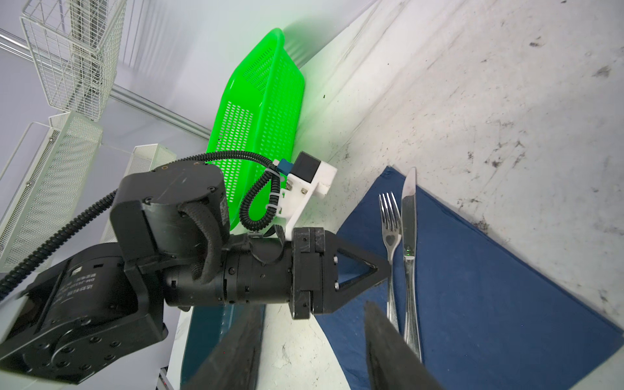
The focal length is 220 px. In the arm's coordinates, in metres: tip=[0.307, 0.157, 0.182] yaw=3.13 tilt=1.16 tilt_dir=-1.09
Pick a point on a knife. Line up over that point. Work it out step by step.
Knife: at (409, 219)
Going straight down, the gripper lands at: (440, 311)
Gap right in the image ≈ -0.009 m
Gap up in the image ≈ 0.082 m
Image right, in the arm's axes = (cos(yaw), sin(yaw)) = (cos(3.13), sin(3.13)) = (-1.000, 0.012)
Image up, in the arm's axes = (-sin(yaw), cos(yaw)) = (-0.012, -1.000)
Move = gap right × image right + gap up × image up = -0.009 × (-1.000, 0.012) + 0.082 × (-0.012, -1.000) = (0.008, -0.082) m
Goal = tip + move = (0.307, 0.157) + (0.008, -0.082) = (0.315, 0.075) m
Length of the move = √(0.008² + (-0.082)²) = 0.082 m
Lined up before the move (within 0.02 m)? 0.082 ≥ 0.02, so no
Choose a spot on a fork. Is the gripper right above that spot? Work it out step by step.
Fork: at (390, 232)
Going straight down, the gripper lands at: (440, 311)
Gap right in the image ≈ -0.031 m
Gap up in the image ≈ 0.073 m
Image right, in the arm's axes = (cos(yaw), sin(yaw)) = (cos(3.13), sin(3.13)) = (-1.000, 0.012)
Image up, in the arm's axes = (-sin(yaw), cos(yaw)) = (-0.012, -1.000)
Move = gap right × image right + gap up × image up = -0.031 × (-1.000, 0.012) + 0.073 × (-0.012, -1.000) = (0.030, -0.073) m
Goal = tip + move = (0.307, 0.157) + (0.030, -0.073) = (0.337, 0.084) m
Length of the move = √(0.030² + (-0.073)²) = 0.079 m
Lined up (within 0.02 m)? 0.079 ≥ 0.02, so no
